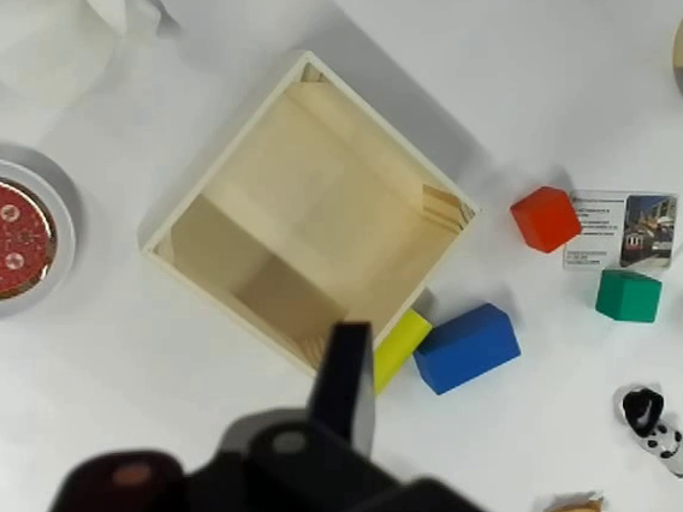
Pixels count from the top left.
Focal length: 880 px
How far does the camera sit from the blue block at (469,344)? approximately 0.540 metres
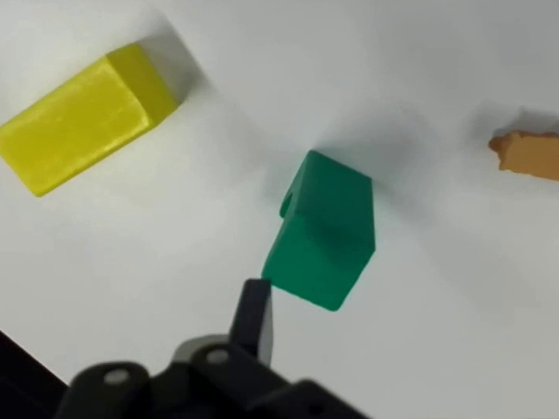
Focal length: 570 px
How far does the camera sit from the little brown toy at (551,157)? approximately 0.215 metres
